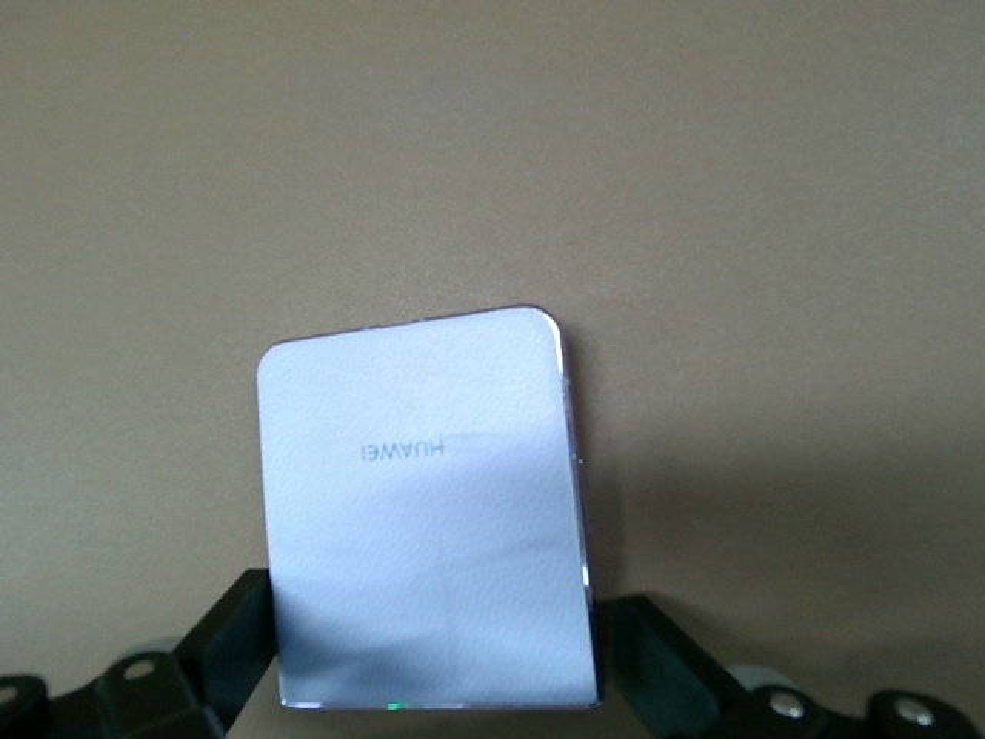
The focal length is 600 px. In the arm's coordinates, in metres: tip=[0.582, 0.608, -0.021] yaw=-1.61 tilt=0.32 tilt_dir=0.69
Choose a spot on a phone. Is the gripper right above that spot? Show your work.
Phone: pixel (427, 508)
Spot straight below the gripper: (457, 588)
Gap right in the image ≈ 0.003 m
Gap up in the image ≈ 0.026 m
Image right, in the arm's axes = (cos(yaw), sin(yaw)) = (cos(-1.61), sin(-1.61)) = (-0.039, -0.999)
Image up, in the arm's axes = (-sin(yaw), cos(yaw)) = (0.999, -0.039)
Move = gap right · image right + gap up · image up = 0.003 · (-0.039, -0.999) + 0.026 · (0.999, -0.039) = (0.026, -0.004) m
Goal = tip + move = (0.582, 0.608) + (0.026, -0.004) = (0.608, 0.604) m
Distance to move = √(0.026² + (-0.004)²) = 0.026 m
Lined up (within 0.02 m)? 0.026 ≥ 0.02, so no
